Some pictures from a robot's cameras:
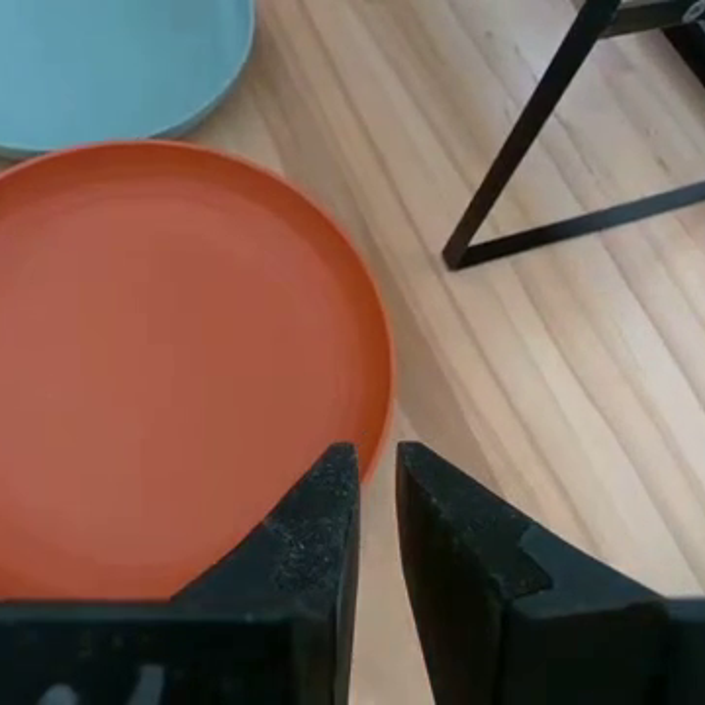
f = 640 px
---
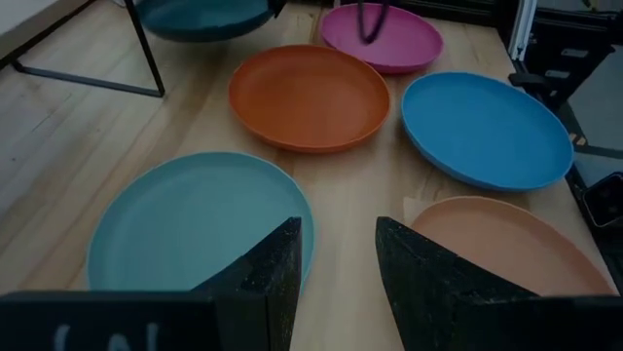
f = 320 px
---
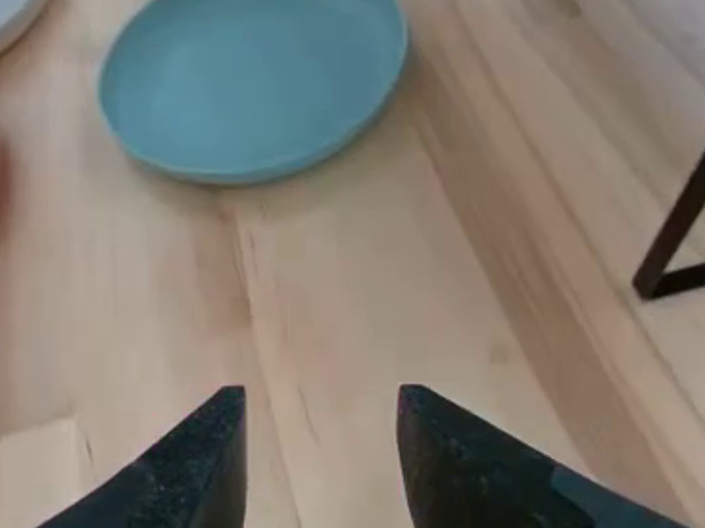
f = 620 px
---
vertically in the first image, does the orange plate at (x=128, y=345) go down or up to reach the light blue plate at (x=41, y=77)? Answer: up
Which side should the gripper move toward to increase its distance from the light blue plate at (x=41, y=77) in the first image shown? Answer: right
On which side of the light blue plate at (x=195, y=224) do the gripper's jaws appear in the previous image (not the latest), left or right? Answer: right
